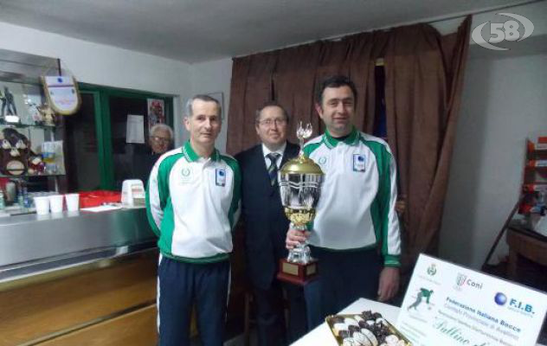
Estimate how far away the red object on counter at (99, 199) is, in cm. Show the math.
Opposite edges: (79, 200), (121, 196)
Real size: about 22.7 cm
Size in the image = sqrt((121 - 79)^2 + (200 - 196)^2) = 42 px
Focal length: about 350 px
Distance from the camera = focal length * real size / size in the image = 350 * 22.7 / 42 = 189.2 cm
